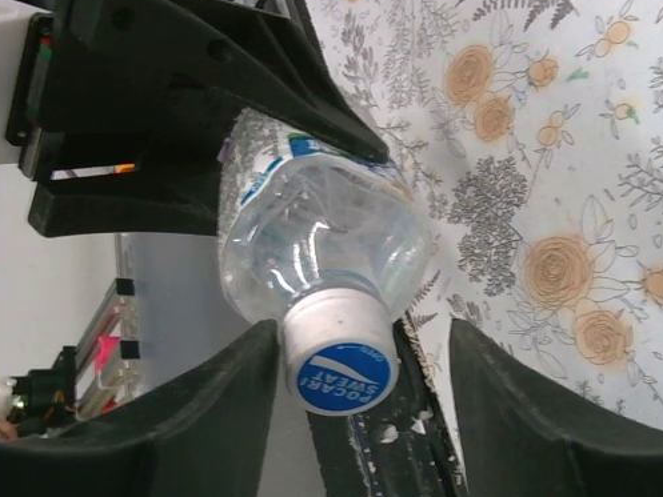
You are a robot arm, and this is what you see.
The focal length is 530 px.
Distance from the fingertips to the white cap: 0.8 inches.
